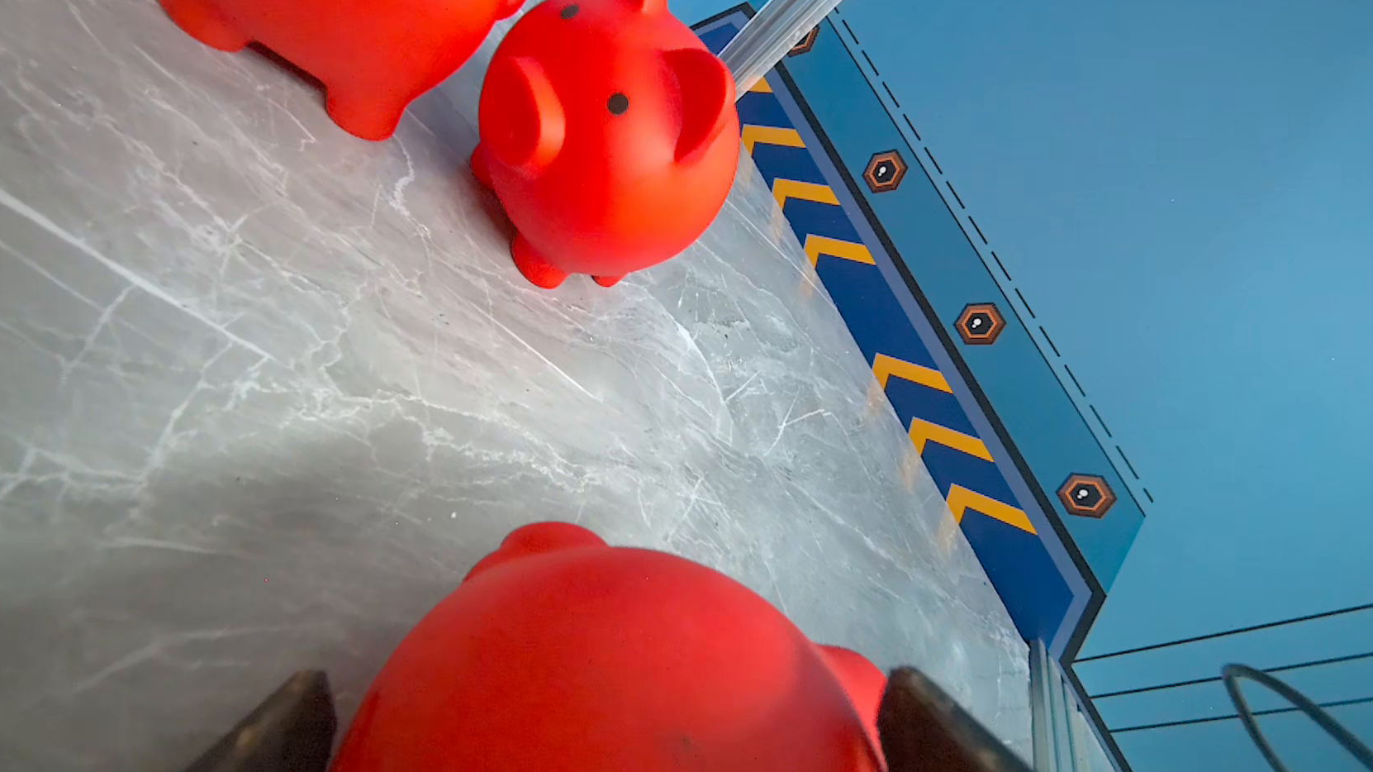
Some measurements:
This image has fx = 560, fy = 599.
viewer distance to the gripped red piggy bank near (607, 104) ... 18.1 cm
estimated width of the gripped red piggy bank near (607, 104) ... 9.0 cm
